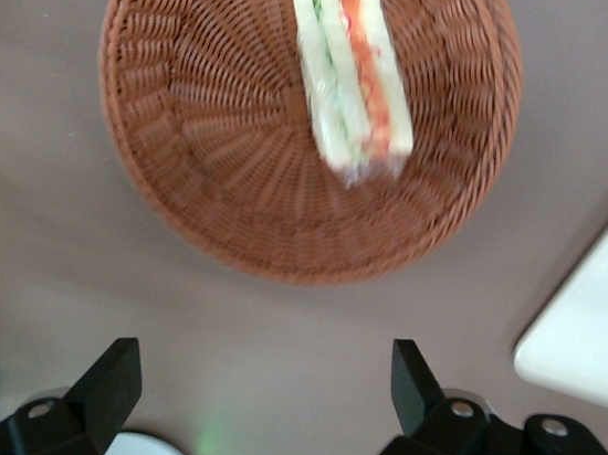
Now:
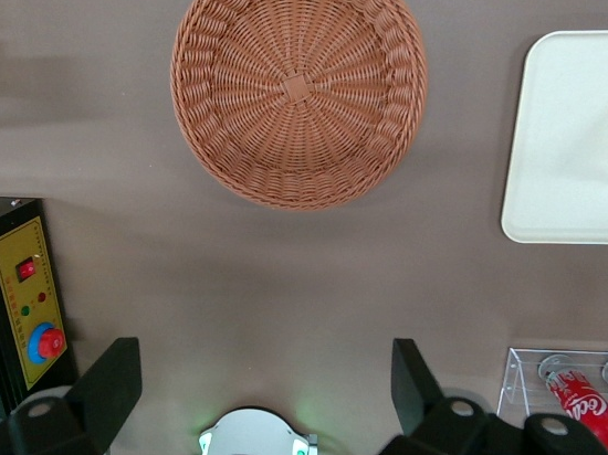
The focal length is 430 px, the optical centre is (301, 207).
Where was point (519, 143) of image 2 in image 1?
[584, 268]
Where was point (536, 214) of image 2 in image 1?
[561, 350]
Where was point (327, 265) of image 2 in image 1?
[282, 325]
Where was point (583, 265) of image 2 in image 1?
[585, 414]
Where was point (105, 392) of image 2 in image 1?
on the gripper
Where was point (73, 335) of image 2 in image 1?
out of view
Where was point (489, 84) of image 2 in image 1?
[585, 185]
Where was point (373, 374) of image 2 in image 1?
[297, 442]
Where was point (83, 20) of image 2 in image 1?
out of view
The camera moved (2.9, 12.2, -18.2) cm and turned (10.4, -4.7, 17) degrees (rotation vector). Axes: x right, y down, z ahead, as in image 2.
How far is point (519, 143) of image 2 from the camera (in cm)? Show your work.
Same point in image 1: (584, 268)
Lens distortion: small
Without the rotation = (584, 268) rotated by (-10.4, 4.7, -17) degrees = (664, 255)
Disparity in x = 664 - 519 = 145 px
Pixels from centre = 664 - 301 = 363 px
Depth = (focal length × move right - pixels from centre × move ahead) / disparity = (430 × 2.9 - 363 × (-18.2)) / 145 = (1247 - (-6606.6)) / 145 = 7853.6 / 145 = 54.2 cm
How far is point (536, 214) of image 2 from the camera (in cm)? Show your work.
Same point in image 1: (561, 350)
Lens distortion: small
Without the rotation = (561, 350) rotated by (-10.4, 4.7, -17) degrees = (679, 352)
Disparity in x = 679 - 536 = 143 px
Pixels from centre = 679 - 301 = 378 px
Depth = (focal length × move right - pixels from centre × move ahead) / disparity = (430 × 2.9 - 378 × (-18.2)) / 143 = (1247 - (-6879.6)) / 143 = 8126.6 / 143 = 56.8 cm
